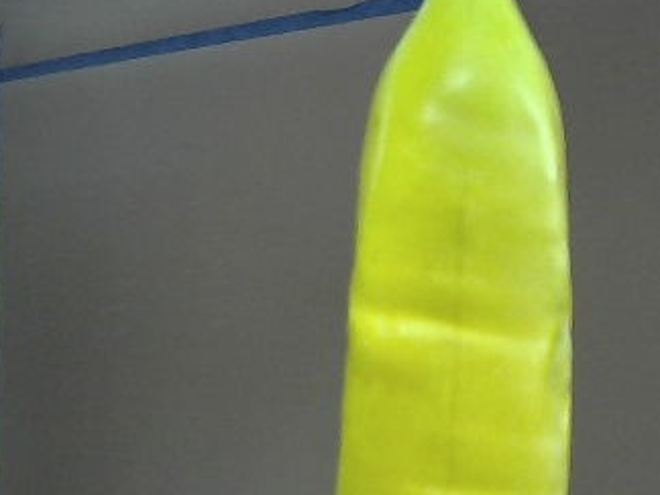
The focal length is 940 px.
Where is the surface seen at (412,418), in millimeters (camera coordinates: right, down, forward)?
(11, 22, 123)

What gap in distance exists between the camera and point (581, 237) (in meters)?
0.419

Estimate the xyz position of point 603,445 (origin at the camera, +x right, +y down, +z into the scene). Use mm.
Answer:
(120, 86, 412)

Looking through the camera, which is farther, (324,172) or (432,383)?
(324,172)

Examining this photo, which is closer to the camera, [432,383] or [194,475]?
[432,383]

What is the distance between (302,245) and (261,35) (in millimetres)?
123

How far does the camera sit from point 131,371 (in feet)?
1.923

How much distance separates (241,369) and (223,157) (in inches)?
4.79

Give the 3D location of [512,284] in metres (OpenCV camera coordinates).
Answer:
(0.024, 0.005, 0.122)

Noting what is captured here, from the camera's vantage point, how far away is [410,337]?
12.4 centimetres

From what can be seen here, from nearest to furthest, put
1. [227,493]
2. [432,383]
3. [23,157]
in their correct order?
[432,383] → [227,493] → [23,157]

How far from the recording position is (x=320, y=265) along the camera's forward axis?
50.3cm

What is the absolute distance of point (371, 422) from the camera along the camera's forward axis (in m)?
0.126

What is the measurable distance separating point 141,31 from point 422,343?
504mm

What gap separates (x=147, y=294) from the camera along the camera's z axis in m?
0.579

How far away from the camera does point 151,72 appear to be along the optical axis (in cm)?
58.0

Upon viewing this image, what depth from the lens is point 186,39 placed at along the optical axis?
56.4 cm

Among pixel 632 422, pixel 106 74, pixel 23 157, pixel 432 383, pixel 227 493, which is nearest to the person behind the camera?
pixel 432 383

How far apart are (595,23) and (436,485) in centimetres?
34.0

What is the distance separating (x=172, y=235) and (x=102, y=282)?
0.219ft

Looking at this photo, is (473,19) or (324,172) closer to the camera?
(473,19)

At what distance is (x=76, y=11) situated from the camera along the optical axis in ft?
2.046

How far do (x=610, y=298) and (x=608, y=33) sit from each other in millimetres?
117
